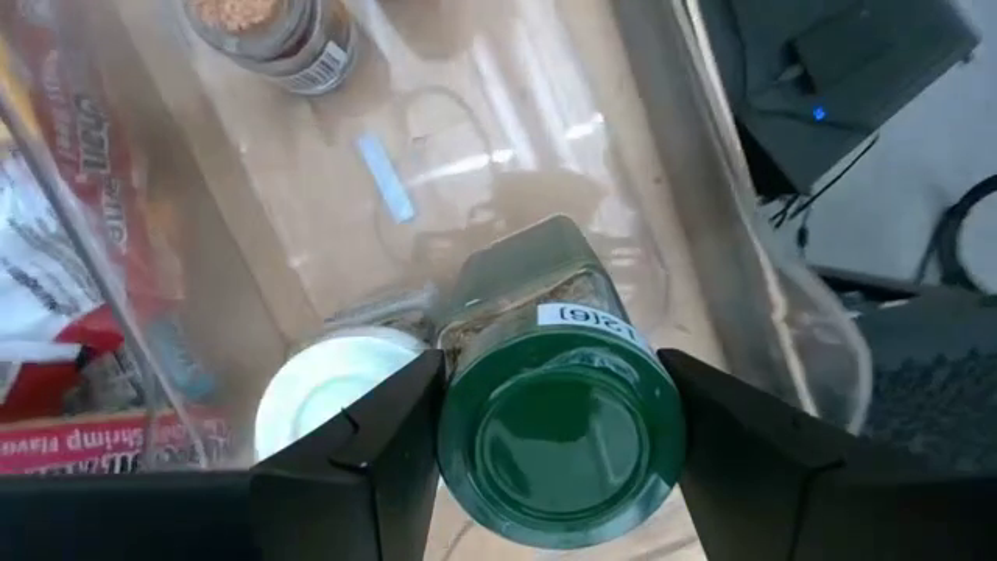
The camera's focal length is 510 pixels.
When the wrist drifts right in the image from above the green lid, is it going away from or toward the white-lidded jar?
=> away from
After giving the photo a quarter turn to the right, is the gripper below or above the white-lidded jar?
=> below
